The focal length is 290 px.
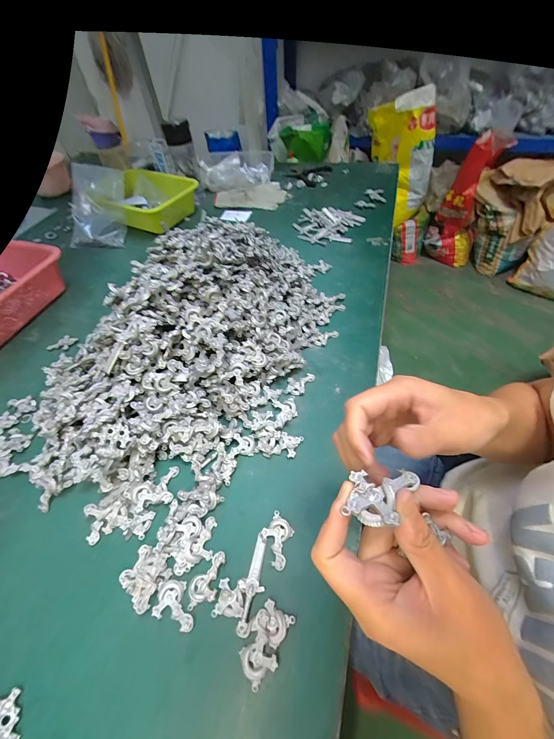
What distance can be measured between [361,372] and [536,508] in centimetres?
25.6

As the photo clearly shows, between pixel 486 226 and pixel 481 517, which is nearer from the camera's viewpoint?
pixel 481 517

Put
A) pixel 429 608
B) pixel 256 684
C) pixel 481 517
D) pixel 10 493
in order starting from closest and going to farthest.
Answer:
pixel 429 608 < pixel 256 684 < pixel 481 517 < pixel 10 493

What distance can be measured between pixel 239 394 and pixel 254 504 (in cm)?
13.6

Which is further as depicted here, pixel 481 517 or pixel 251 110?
pixel 251 110

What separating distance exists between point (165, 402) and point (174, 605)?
208mm

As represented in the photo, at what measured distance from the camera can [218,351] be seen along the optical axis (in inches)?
15.19

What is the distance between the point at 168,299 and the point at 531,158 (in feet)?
8.233

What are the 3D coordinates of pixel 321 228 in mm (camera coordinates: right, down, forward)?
(107, -336, 697)

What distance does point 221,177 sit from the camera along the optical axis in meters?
0.936

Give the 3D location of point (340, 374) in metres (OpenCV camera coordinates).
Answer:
(0.096, 0.008, 0.440)

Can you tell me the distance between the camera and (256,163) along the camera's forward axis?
95.1 centimetres

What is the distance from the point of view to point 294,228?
727mm

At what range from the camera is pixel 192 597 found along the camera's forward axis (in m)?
0.279

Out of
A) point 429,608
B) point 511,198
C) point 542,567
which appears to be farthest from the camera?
point 511,198

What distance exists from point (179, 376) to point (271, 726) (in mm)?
338

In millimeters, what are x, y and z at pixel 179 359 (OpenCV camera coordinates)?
(-135, -13, 403)

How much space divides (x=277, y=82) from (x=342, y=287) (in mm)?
2178

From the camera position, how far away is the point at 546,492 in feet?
0.688

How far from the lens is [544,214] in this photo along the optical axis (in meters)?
1.493

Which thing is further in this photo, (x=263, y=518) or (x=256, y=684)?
(x=263, y=518)

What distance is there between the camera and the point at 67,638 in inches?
10.77

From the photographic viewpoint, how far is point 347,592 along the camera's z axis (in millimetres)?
146
